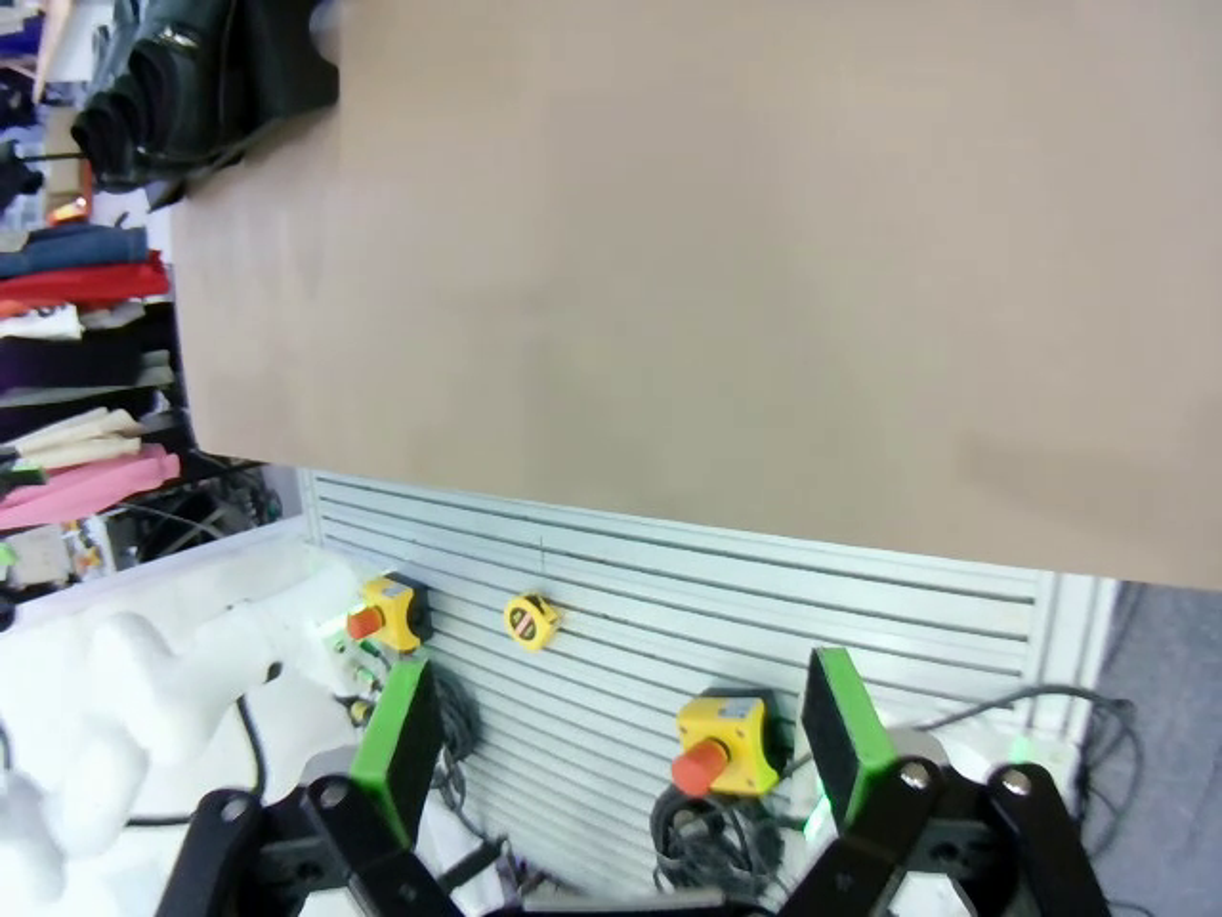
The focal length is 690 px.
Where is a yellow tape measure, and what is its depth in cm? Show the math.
Pixel: (531, 619)
Edges: (510, 600), (548, 638)
Apparent size = sqrt((548 - 510)**2 + (638 - 600)**2) = 54 px
Actual size ~ 5.8 cm
Distance from the camera = focal length * actual size / apparent size = 690 * 5.8 / 54 = 74.1 cm
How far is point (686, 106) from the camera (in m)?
0.363
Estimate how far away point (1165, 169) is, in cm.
22.2
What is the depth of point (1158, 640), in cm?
95.6
